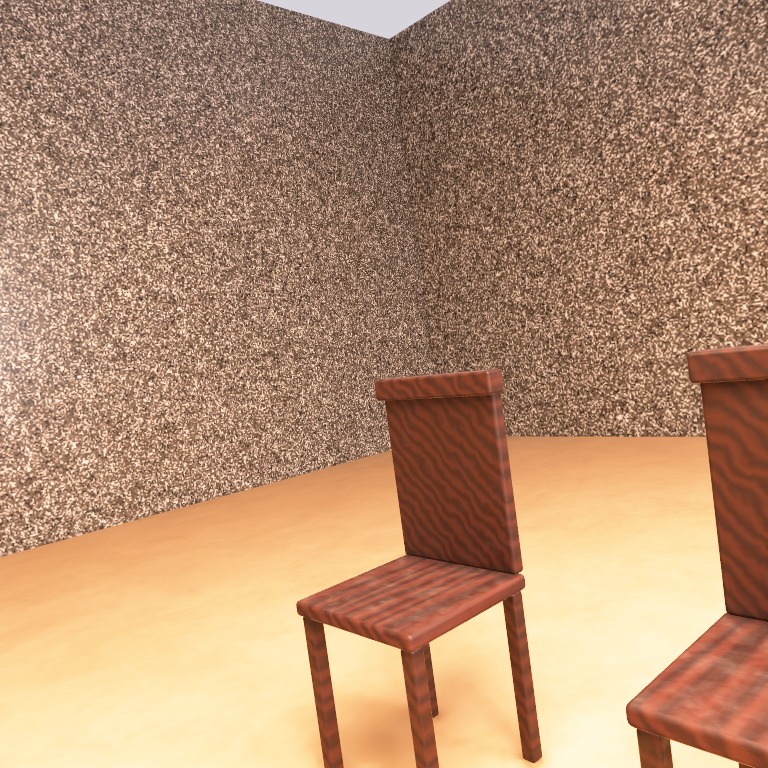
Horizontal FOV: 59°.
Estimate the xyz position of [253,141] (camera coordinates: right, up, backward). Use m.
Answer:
(-1.238, 2.301, -6.447)

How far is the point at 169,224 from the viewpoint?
19.115ft

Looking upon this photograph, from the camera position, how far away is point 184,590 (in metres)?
3.497

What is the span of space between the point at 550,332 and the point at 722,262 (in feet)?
5.628

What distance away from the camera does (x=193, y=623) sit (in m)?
3.011

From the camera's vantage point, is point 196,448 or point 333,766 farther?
point 196,448

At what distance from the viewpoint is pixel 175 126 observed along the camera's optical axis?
591.5 cm

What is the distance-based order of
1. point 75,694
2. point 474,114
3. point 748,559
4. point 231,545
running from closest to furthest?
1. point 748,559
2. point 75,694
3. point 231,545
4. point 474,114

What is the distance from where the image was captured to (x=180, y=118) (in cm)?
595.1

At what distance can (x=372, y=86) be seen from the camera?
7538 millimetres

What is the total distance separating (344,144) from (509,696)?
247.32 inches

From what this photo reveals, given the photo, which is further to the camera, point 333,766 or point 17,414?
point 17,414

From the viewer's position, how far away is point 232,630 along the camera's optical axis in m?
2.868

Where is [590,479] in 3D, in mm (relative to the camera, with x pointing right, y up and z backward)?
(1442, -667, -4747)

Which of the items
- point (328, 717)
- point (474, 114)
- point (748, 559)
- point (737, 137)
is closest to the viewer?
point (748, 559)

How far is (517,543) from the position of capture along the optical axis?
1709mm

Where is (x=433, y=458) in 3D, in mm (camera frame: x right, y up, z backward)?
(135, -203, -1852)

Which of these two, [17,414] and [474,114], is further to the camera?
[474,114]

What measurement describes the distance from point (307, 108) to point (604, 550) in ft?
17.883

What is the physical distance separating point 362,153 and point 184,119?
6.817 feet

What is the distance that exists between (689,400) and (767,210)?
5.319 feet

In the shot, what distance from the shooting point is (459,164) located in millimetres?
7260

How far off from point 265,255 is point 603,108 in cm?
333.4
